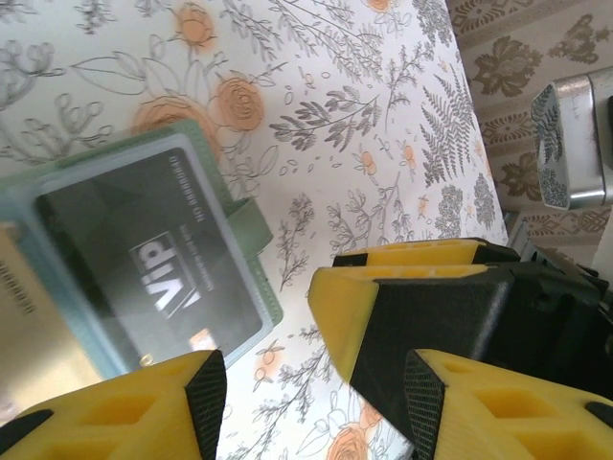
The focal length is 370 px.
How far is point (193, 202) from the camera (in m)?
0.15
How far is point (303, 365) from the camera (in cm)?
20.3
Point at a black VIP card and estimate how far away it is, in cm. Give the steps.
Position in the image: (135, 232)
Opposite edges: (87, 296), (221, 234)
Span in pixels = sqrt((221 - 87)^2 + (296 - 234)^2) = 148 px
True span: about 5.4 cm
Depth = focal length * true span / span in pixels = 370 * 5.4 / 148 = 13.5 cm
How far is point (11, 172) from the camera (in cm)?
11.9
